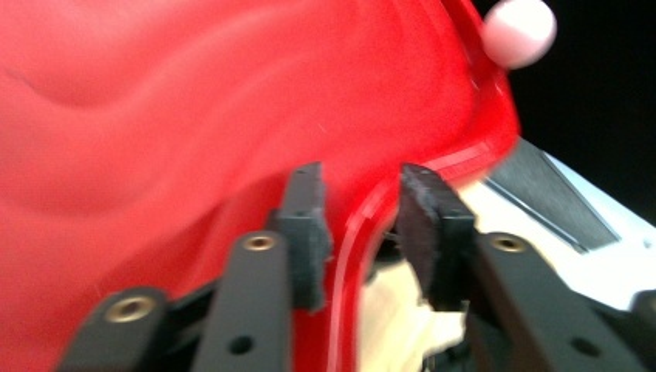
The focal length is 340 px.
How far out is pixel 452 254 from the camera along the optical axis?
76 millimetres

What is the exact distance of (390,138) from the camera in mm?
142

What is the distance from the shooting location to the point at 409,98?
15.3 cm

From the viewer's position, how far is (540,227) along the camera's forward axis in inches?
21.41

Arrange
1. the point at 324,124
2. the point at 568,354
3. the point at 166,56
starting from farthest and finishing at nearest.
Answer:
the point at 324,124 → the point at 166,56 → the point at 568,354

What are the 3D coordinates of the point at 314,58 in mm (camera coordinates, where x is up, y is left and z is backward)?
(50, 5, -131)

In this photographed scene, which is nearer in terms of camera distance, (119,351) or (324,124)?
(119,351)

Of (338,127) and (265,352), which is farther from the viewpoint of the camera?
(338,127)

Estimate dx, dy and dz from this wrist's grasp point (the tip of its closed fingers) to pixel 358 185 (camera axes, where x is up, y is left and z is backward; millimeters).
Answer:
(2, -1, -14)

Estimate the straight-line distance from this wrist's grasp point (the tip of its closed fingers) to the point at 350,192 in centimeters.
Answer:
1.2

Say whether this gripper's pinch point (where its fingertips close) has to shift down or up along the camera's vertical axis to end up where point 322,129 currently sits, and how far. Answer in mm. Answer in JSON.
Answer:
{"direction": "up", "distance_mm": 23}

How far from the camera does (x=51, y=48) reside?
0.279 ft

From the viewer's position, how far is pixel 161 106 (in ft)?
0.326

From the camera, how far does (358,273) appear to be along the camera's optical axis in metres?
0.107

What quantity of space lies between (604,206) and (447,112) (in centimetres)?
167.3

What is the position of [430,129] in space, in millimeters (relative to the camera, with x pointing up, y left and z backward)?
(26, -48, -156)

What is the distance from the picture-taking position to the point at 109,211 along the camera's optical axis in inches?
3.56

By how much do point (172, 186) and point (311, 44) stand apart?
0.075m

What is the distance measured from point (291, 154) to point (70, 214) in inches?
2.59

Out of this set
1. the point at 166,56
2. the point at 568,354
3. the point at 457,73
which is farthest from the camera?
the point at 457,73

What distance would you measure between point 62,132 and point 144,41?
0.112 feet

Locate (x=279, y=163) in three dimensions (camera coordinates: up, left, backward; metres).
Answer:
(0.008, 0.017, -0.116)

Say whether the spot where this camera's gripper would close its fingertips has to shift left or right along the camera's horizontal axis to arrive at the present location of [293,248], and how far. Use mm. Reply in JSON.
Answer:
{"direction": "left", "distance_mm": 18}

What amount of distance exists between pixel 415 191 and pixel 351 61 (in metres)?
0.075

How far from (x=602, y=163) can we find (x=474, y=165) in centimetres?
100.8

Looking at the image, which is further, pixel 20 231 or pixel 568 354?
pixel 20 231

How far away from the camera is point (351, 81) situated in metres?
0.138
